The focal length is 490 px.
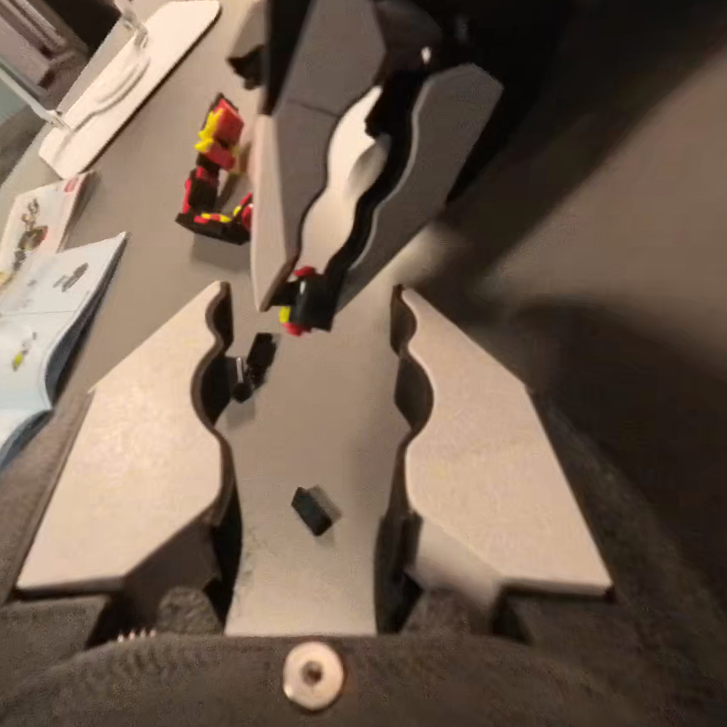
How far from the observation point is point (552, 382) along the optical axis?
0.538 ft

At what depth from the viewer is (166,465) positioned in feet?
0.251

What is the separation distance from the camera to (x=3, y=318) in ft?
1.125

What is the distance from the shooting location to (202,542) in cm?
6.8

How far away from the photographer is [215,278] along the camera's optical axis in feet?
0.878

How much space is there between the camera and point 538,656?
56 millimetres

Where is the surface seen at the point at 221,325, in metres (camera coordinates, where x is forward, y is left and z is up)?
(0.118, 0.036, 0.010)

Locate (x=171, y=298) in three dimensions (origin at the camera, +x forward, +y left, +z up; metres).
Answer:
(0.278, 0.115, 0.039)

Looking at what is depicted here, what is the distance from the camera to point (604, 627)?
0.206 ft

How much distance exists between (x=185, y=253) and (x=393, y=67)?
175mm

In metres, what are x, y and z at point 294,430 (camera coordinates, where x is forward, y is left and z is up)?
(0.200, 0.030, -0.026)

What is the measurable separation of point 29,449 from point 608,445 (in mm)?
144

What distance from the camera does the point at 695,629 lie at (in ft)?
0.209

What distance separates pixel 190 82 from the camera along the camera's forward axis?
1.318 feet
